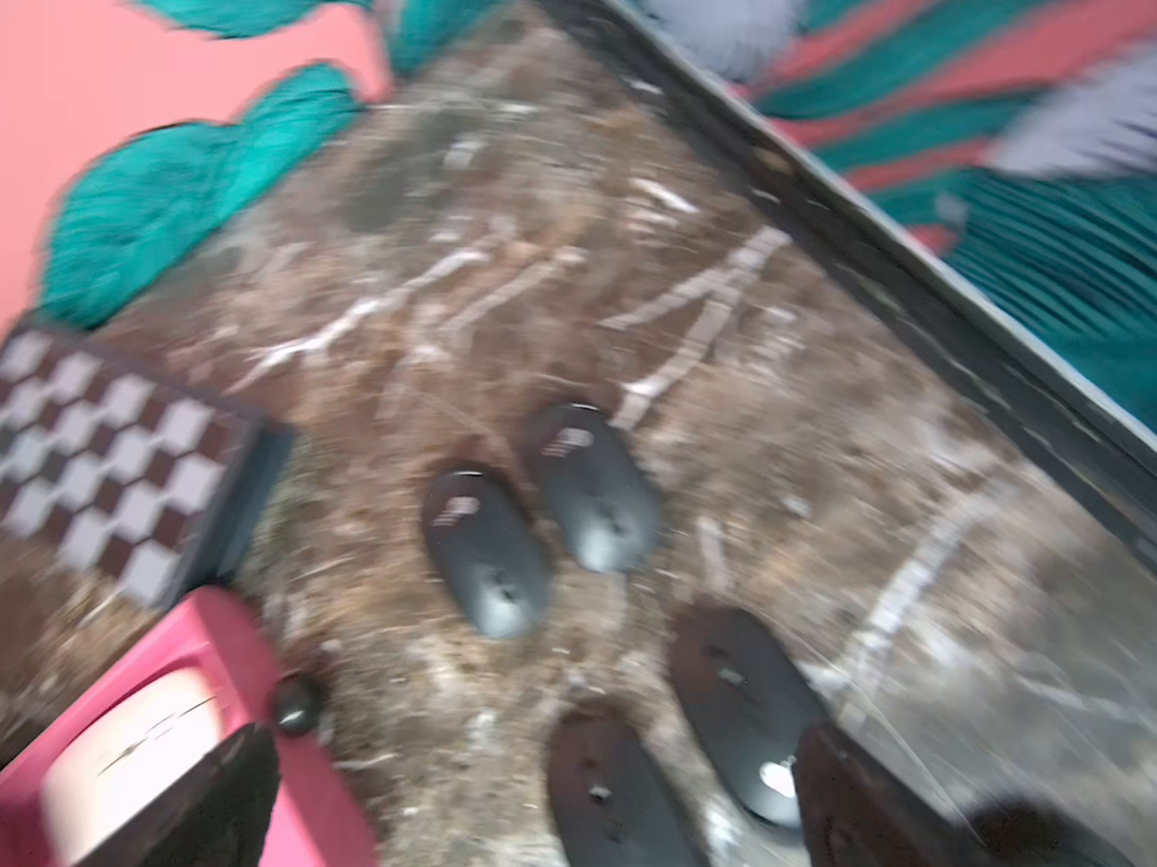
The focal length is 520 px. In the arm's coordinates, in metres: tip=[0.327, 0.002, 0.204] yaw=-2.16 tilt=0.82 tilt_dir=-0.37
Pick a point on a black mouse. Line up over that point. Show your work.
Black mouse: pixel (628, 838)
Where the gripper would land: (618, 682)
Gap right in the picture ≈ 0.004 m
Gap up in the picture ≈ -0.058 m
Picture right, in the arm's axes = (cos(yaw), sin(yaw)) = (cos(-2.16), sin(-2.16)) = (-0.556, -0.831)
Picture up, in the arm's axes = (-sin(yaw), cos(yaw)) = (0.831, -0.556)
Move = gap right * picture right + gap up * picture up = 0.004 * (-0.556, -0.831) + (-0.058) * (0.831, -0.556) = (-0.050, 0.029) m
New position = tip + move = (0.327, 0.002) + (-0.050, 0.029) = (0.277, 0.031) m
Length of the move = sqrt((-0.050)^2 + 0.029^2) = 0.058 m
Already lined up (within 0.02 m)? 0.058 >= 0.02, so no
